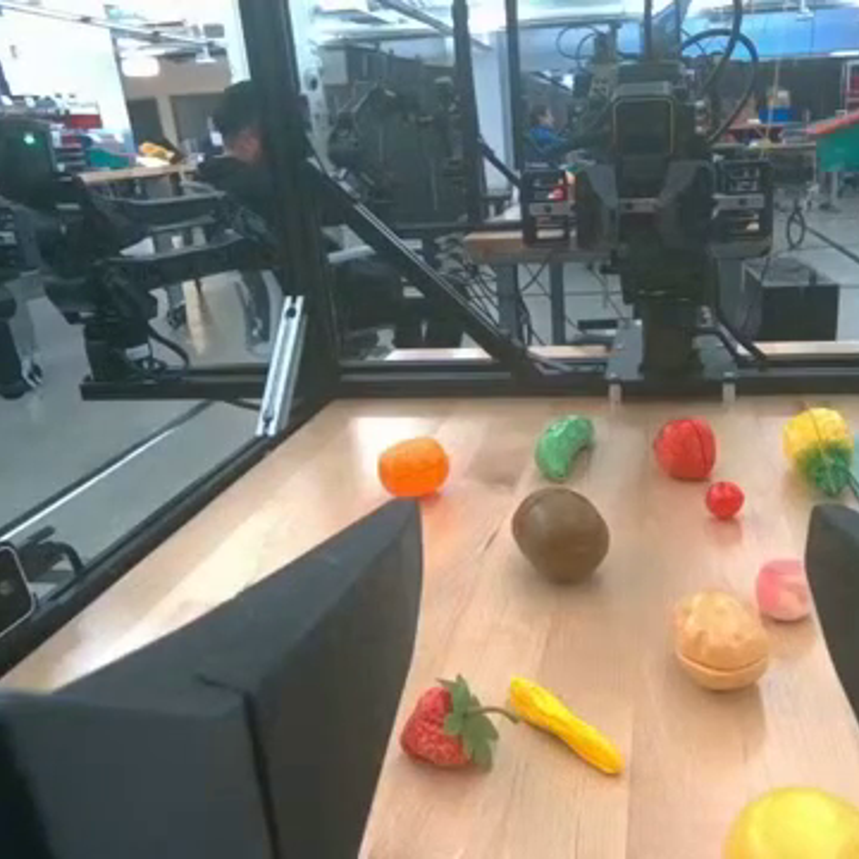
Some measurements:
Question: To lose sight of the yellow lemon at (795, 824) as quickly as possible by panning, which way should the camera go, right or left?
Answer: left

Question: If you tore the picture into two strips with a vertical tear separating the produce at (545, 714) from the yellow lemon, which strip would the yellow lemon be on, the left or right strip?
Answer: right

